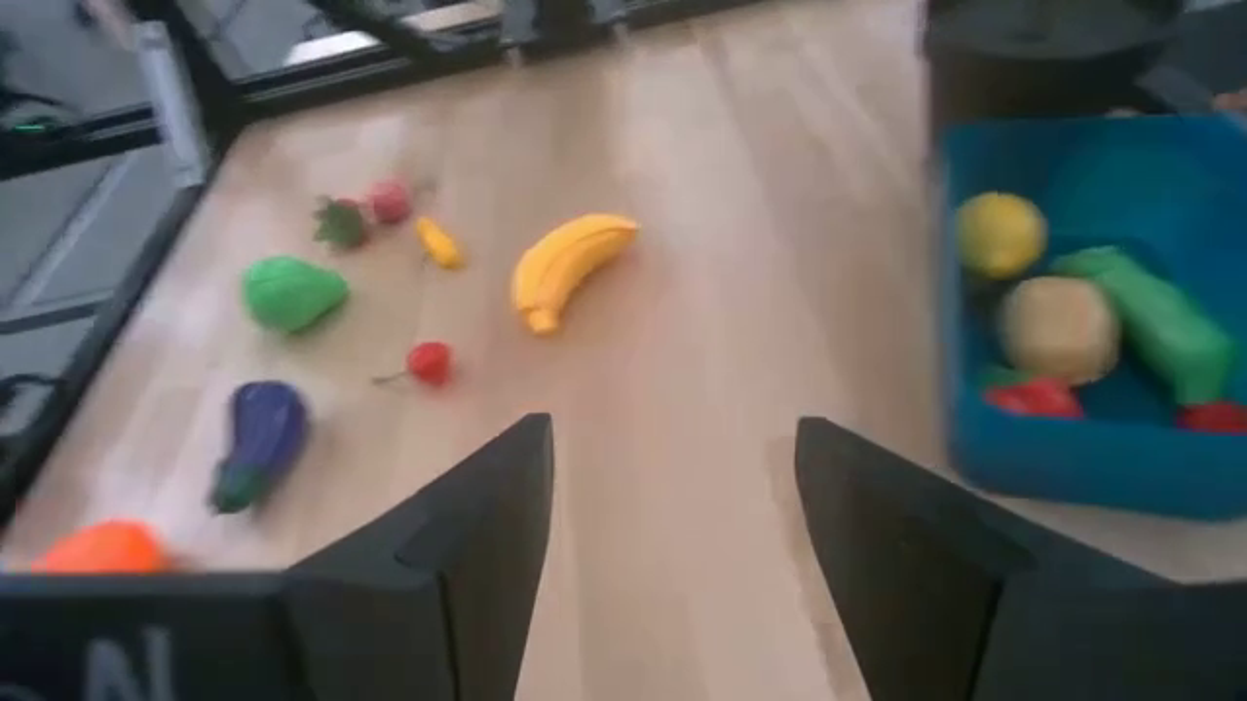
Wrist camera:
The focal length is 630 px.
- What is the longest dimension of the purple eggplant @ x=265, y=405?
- 66 mm
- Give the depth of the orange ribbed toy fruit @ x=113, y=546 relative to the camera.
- 294 mm
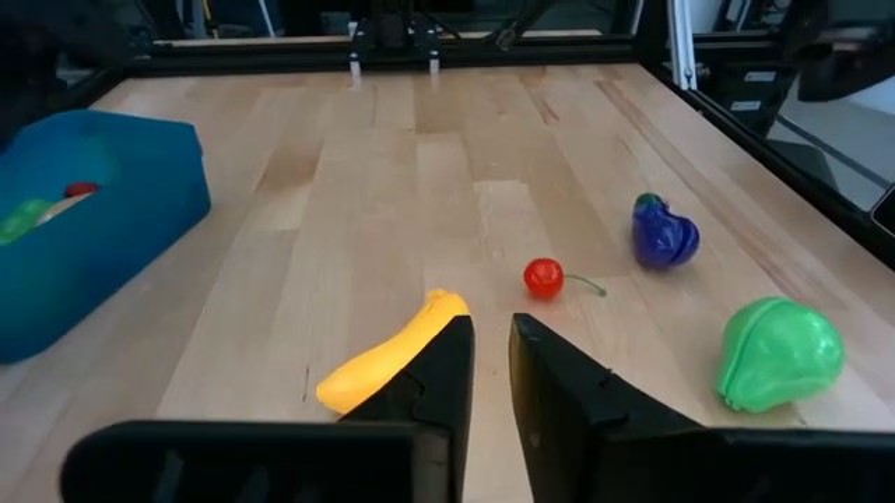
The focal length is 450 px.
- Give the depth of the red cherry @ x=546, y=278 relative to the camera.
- 280 mm
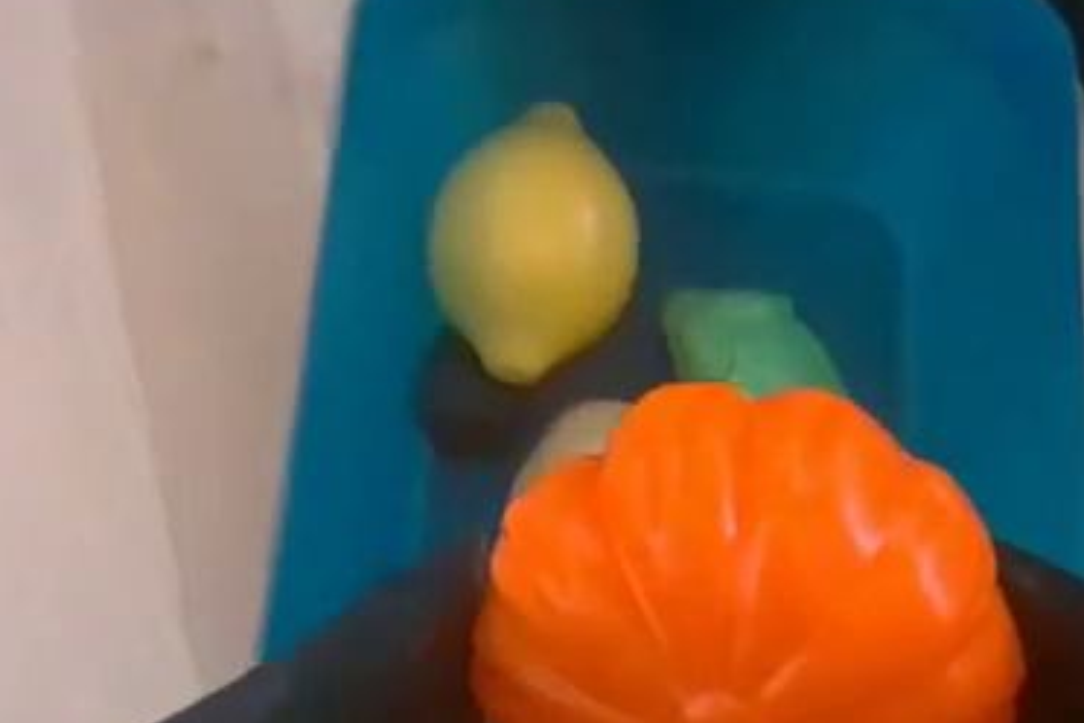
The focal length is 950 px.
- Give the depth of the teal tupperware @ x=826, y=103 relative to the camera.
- 208 mm
